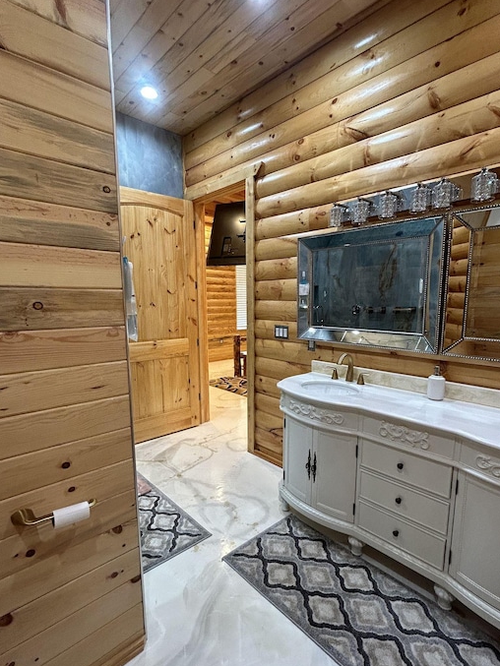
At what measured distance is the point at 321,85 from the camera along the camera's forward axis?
2.40 meters

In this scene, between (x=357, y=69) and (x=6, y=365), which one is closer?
(x=6, y=365)

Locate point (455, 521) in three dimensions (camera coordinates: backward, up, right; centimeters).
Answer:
(-149, -86, 93)

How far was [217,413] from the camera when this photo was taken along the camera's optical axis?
444cm

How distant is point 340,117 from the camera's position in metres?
2.32

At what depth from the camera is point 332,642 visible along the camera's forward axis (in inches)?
55.9

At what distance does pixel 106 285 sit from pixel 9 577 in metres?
1.00

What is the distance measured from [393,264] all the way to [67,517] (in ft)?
6.78

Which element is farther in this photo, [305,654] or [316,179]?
[316,179]

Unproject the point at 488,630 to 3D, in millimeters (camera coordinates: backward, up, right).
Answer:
(-1442, -1342, 1077)

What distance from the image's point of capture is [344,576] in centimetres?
178

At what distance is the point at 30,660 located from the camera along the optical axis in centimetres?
114

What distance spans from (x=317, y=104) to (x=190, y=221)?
1.73m

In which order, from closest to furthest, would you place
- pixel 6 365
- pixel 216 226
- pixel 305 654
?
pixel 6 365
pixel 305 654
pixel 216 226

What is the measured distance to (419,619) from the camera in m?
1.52

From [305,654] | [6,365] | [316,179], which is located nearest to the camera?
[6,365]

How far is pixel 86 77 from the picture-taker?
1183 millimetres

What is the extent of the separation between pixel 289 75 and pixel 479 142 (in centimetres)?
152

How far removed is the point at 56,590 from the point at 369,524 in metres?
1.48

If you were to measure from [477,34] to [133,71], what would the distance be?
225 cm

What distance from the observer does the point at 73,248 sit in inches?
46.4

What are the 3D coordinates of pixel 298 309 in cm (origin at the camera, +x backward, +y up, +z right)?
(-264, 17, 38)

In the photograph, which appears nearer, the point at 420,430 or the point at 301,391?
the point at 420,430
